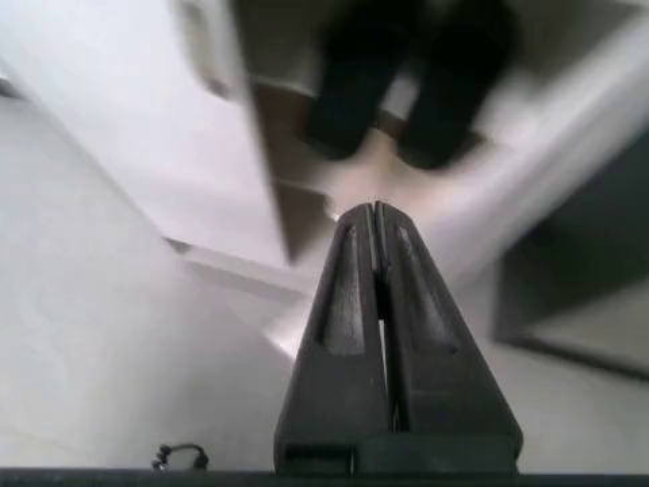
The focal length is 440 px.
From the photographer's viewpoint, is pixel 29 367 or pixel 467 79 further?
pixel 29 367

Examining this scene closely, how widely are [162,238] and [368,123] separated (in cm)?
71.3

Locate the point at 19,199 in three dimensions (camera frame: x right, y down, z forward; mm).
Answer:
(-717, -104, 1059)

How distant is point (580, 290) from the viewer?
0.635m

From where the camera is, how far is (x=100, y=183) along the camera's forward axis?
1060 millimetres

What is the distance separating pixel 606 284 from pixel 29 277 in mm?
1111

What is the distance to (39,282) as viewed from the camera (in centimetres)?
98.8

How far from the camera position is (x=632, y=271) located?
0.525 meters

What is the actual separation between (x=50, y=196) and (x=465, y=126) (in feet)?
3.294

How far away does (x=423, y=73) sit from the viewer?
437 mm

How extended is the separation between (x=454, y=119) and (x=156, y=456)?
2.785 ft

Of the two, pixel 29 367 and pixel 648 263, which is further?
pixel 29 367

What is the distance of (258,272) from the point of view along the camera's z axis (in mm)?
975

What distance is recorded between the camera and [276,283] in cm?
96.4

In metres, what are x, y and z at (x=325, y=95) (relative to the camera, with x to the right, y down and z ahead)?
(0.001, -0.148, 0.441)

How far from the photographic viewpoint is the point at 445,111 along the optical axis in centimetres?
42.5

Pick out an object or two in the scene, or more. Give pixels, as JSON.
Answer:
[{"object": "black slippers", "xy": [448, 84]}]
